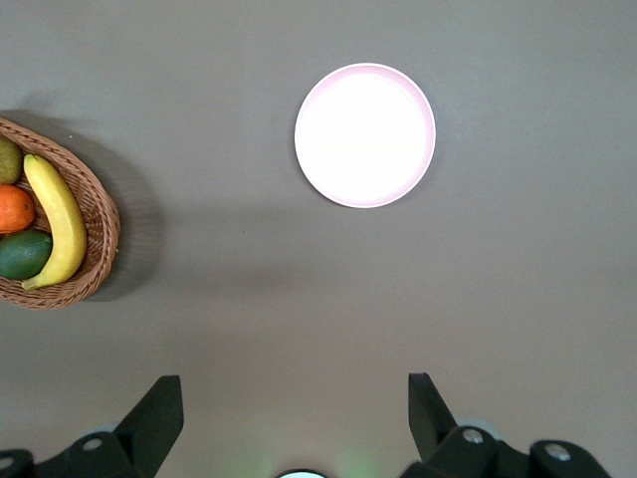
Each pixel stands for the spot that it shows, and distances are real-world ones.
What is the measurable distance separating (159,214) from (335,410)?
0.432 meters

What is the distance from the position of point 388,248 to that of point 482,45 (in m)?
0.315

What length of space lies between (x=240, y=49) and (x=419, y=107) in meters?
0.264

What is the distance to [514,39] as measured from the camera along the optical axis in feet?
1.739

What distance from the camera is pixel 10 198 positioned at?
0.528m

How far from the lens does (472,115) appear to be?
1.809ft

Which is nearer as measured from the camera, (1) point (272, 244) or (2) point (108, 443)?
(2) point (108, 443)

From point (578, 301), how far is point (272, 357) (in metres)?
0.501

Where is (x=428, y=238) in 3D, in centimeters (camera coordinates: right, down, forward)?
(16.5, -0.3, 59.0)

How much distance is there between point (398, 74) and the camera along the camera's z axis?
52.1 cm

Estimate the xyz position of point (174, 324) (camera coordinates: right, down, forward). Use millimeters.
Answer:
(-238, 136, 624)

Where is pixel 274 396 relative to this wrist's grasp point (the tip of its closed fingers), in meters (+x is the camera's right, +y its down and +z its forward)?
(-0.068, 0.205, 0.486)

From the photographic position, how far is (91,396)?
0.654 meters

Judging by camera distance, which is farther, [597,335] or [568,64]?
[597,335]

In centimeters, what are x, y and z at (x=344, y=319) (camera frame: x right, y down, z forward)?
(3.8, 12.6, 61.9)

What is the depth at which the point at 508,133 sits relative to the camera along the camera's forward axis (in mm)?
557

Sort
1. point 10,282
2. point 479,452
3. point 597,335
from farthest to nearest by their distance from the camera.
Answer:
1. point 597,335
2. point 10,282
3. point 479,452

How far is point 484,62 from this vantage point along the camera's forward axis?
0.537m

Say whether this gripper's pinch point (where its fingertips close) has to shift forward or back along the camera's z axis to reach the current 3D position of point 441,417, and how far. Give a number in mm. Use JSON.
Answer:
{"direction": "back", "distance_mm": 49}

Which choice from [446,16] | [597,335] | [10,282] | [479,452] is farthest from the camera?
[597,335]

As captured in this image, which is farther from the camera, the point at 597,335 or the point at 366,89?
the point at 597,335

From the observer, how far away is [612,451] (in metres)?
0.666

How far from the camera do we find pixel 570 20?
1.720 feet

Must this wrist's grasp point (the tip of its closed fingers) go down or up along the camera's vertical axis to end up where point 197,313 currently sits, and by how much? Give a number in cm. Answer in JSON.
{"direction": "down", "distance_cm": 5.7}

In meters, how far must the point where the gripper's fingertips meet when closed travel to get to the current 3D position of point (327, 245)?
0.434

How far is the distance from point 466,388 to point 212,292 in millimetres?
450

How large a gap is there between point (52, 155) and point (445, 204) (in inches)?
21.72
